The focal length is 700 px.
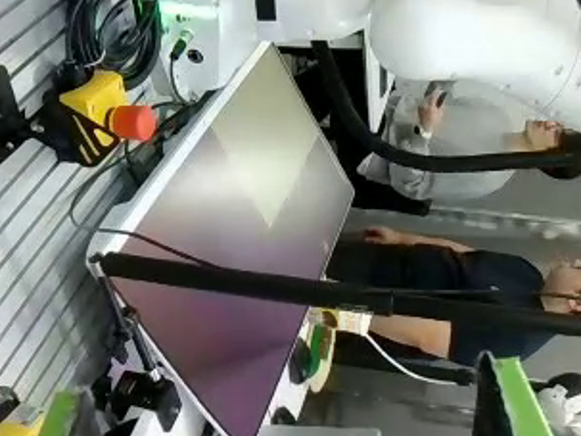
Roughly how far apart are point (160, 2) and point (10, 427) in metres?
0.525

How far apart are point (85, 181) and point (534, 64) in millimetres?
527

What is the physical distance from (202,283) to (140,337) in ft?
0.701

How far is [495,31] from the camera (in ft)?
2.379

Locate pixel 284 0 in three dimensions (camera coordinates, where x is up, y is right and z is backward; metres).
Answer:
(0.263, -0.006, -0.818)

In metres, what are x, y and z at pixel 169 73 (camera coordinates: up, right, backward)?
(0.187, -0.156, -0.880)

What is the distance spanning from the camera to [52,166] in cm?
71.9

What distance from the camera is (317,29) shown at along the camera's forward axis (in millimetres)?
839

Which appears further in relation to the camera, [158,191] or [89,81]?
[158,191]

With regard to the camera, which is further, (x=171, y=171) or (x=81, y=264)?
(x=171, y=171)

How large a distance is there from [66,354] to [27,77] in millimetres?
322

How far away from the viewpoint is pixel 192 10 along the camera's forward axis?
0.842 m

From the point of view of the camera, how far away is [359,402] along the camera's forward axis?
9.467ft

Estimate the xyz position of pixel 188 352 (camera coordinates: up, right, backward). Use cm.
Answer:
(-16.8, -12.6, -85.2)

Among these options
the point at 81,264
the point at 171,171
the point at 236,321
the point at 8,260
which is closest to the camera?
the point at 8,260

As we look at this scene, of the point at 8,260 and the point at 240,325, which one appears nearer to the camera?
the point at 8,260

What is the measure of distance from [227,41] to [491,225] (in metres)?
2.889

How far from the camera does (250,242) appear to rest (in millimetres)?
1018

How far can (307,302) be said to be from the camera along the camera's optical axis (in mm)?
581

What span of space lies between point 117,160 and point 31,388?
0.295m

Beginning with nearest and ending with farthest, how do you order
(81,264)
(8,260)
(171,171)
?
(8,260)
(81,264)
(171,171)

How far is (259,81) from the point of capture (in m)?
1.115

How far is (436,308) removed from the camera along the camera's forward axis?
55.0 cm
